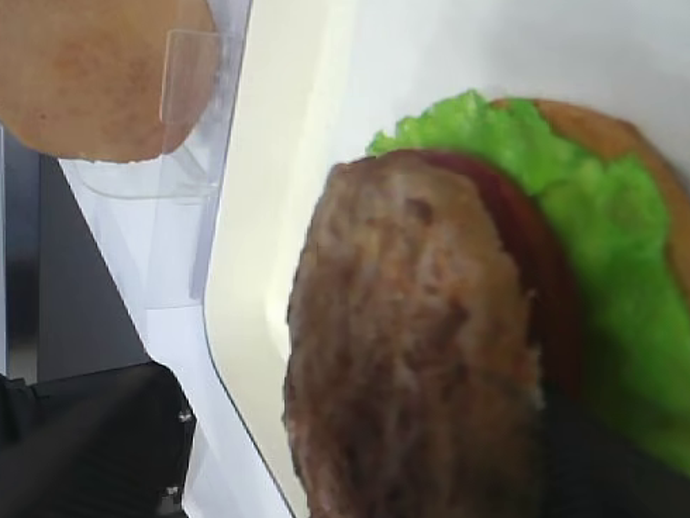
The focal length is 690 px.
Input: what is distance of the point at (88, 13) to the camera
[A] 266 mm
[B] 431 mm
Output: A
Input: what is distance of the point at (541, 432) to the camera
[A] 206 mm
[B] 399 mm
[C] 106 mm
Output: C
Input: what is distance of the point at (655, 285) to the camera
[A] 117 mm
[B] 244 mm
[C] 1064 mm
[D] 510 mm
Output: A
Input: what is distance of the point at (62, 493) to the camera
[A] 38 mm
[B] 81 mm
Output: B
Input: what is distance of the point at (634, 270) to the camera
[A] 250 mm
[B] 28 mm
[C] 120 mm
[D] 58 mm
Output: C
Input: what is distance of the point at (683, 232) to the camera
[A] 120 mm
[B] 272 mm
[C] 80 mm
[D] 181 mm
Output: A
